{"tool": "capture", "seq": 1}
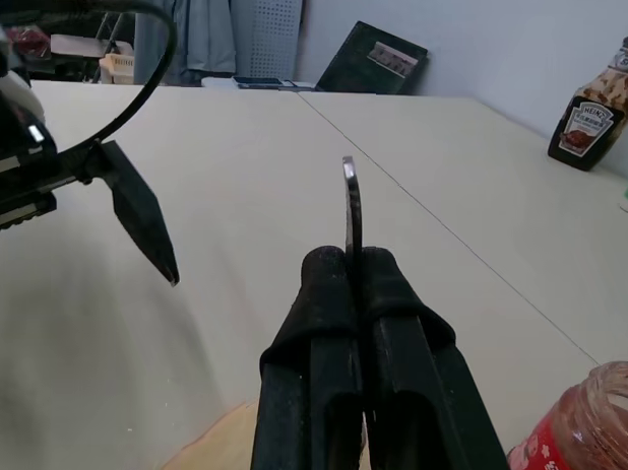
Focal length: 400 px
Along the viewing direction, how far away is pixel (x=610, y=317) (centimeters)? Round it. 32
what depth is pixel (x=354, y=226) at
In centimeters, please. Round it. 8
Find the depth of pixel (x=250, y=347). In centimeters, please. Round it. 23
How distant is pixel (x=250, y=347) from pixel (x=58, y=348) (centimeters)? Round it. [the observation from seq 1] 10
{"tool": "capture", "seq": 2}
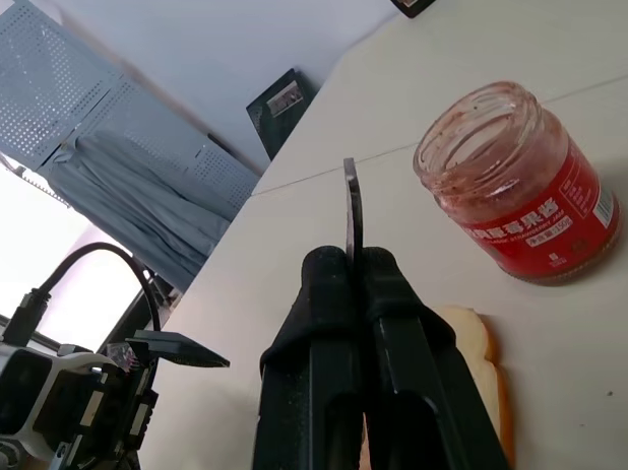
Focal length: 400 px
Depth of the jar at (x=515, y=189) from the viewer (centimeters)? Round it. 16
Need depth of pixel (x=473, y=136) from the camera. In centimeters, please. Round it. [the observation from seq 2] 17
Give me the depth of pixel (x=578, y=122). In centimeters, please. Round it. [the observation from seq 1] 56
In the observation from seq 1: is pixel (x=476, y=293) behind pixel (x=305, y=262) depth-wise yes
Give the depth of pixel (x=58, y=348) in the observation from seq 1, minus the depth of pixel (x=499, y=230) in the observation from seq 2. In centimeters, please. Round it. 4
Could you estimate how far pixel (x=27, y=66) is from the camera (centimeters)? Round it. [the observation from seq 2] 125
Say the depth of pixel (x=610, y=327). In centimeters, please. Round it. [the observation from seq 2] 16
